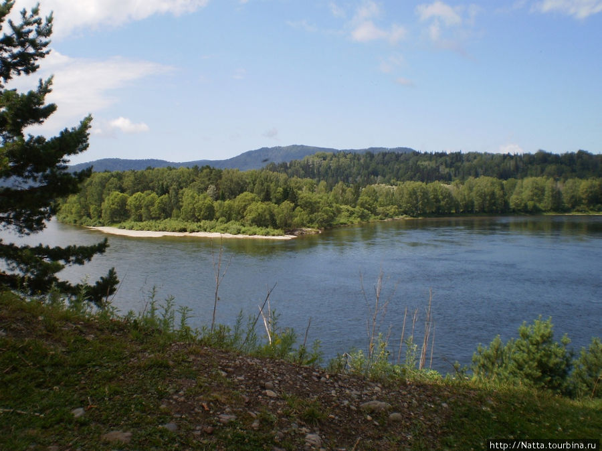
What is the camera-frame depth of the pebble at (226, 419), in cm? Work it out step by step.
Opposite edges: (218, 417), (236, 418)
Actual span across the line of sight ~ 16.2 cm
Apparent span = sqrt((236 - 218)**2 + (418 - 417)**2) = 18 px
Focal length ~ 430 px
Distance from the camera = focal length * actual span / apparent span = 430 * 16.2 / 18 = 387.0 cm
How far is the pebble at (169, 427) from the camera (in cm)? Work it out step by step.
Opposite edges: (160, 427), (178, 427)
Actual span across the line of sight ~ 15.1 cm
Apparent span = 178 - 160 = 18 px
Distance from the camera = focal length * actual span / apparent span = 430 * 15.1 / 18 = 360.7 cm
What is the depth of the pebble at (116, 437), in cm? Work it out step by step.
Opposite edges: (102, 436), (131, 437)
Actual span across the line of sight ~ 23.9 cm
Apparent span = sqrt((131 - 102)**2 + (437 - 436)**2) = 29 px
Distance from the camera = focal length * actual span / apparent span = 430 * 23.9 / 29 = 354.4 cm
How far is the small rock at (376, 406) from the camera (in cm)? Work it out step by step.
Opposite edges: (359, 406), (390, 406)
Actual span across the line of sight ~ 33.1 cm
Apparent span = 390 - 359 = 31 px
Distance from the camera = focal length * actual span / apparent span = 430 * 33.1 / 31 = 459.1 cm
